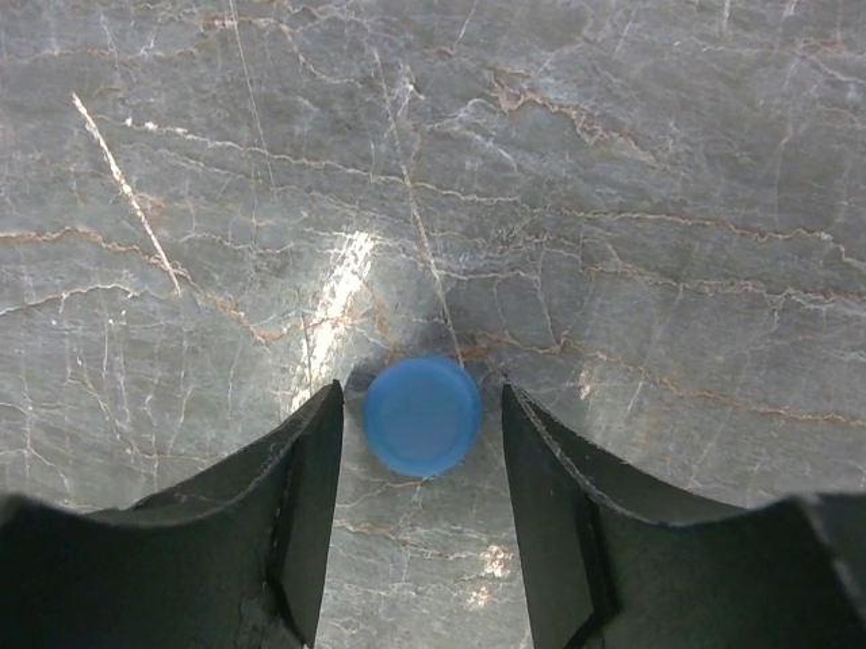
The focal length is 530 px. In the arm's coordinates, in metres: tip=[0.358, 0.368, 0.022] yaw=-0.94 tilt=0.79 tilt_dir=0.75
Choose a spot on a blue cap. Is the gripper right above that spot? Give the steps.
Blue cap: pixel (422, 404)
Where the gripper would land: (423, 399)
Offset right in the image ~ -0.001 m
Offset up in the image ~ -0.001 m
Image right, in the arm's axes = (cos(yaw), sin(yaw)) = (cos(-0.94), sin(-0.94)) = (0.590, -0.808)
Image up, in the arm's axes = (-sin(yaw), cos(yaw)) = (0.808, 0.590)
Move = offset right * image right + offset up * image up = -0.001 * (0.590, -0.808) + (-0.001) * (0.808, 0.590) = (-0.001, 0.000) m
Target = tip + move = (0.358, 0.368) + (-0.001, 0.000) = (0.357, 0.368) m
Length of the move = sqrt((-0.001)**2 + 0.000**2) = 0.001 m
Lined up (within 0.02 m)? 0.001 < 0.02, so yes
